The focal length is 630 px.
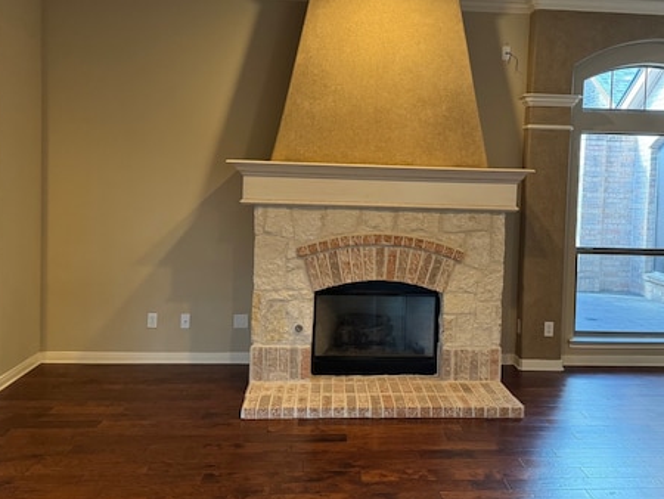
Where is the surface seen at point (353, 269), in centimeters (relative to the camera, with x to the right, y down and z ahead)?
(15, 13, 416)

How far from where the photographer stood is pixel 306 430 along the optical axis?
141 inches

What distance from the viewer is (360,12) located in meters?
4.16

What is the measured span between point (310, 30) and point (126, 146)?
1.60m

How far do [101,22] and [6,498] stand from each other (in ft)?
10.4

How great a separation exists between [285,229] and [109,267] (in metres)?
1.47

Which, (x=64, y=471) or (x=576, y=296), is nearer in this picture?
(x=64, y=471)

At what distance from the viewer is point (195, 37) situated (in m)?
4.57

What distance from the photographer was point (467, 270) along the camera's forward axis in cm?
419

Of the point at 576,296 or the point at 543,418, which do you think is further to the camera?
the point at 576,296

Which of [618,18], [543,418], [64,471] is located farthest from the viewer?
[618,18]

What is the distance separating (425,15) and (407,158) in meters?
1.01

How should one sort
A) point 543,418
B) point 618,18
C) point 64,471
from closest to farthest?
point 64,471 → point 543,418 → point 618,18

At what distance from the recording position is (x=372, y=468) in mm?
3116

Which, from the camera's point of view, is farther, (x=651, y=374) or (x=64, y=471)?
(x=651, y=374)

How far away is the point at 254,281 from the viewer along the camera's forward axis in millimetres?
4153

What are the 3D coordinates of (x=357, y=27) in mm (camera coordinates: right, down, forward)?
(174, -1494, 4153)

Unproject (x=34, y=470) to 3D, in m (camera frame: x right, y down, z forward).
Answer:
(-1.38, 1.02, 3.12)

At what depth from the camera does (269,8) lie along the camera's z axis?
4.55m

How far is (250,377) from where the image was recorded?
4260 millimetres

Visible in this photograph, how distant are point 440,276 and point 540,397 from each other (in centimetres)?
104

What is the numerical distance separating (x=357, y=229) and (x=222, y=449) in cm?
157

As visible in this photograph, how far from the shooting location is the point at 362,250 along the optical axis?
4149 mm
